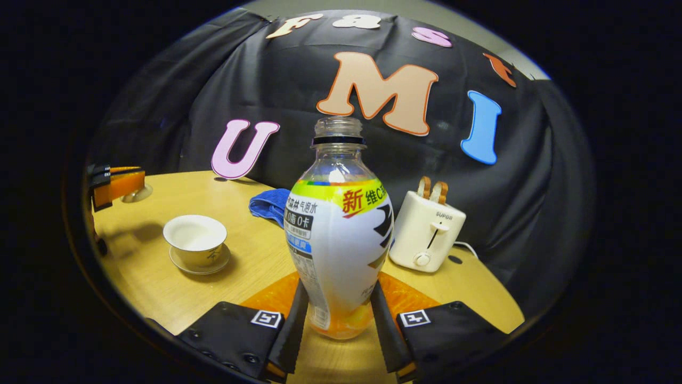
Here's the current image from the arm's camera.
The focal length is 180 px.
Along the viewing direction, how far away is the white toaster at pixel column 425, row 230? No need to be exact. Reply in plain English.
Relative to the camera, the white toaster at pixel column 425, row 230 sits at a depth of 28cm.
From where this photo was taken, how far away is the blue towel at pixel column 269, row 205? No need to be exact. Reply in plain English.
Looking through the camera, the blue towel at pixel column 269, row 205 is about 37cm away.
Say the depth of the surface at column 373, row 104. No need to be exact. Reply in plain English.
Seen from the camera, the surface at column 373, row 104 lies at a depth of 40cm.
Would the surface at column 293, row 287 be farther from the viewpoint than the surface at column 381, row 103?
No.
